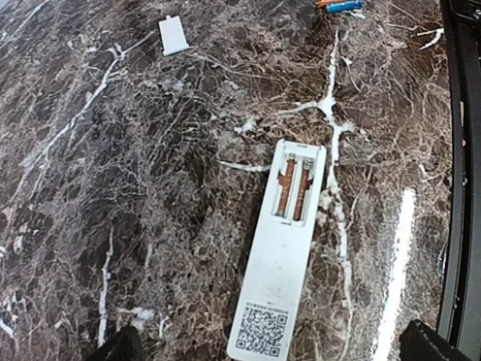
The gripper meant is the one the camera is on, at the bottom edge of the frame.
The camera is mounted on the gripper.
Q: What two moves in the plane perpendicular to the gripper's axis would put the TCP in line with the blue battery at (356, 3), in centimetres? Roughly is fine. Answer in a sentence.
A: The in-plane displacement from the gripper axis to the blue battery at (356, 3) amounts to 10 cm to the right and 12 cm up.
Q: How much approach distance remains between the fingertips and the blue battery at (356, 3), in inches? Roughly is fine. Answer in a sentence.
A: The approach depth from the fingertips to the blue battery at (356, 3) is about 12 in.
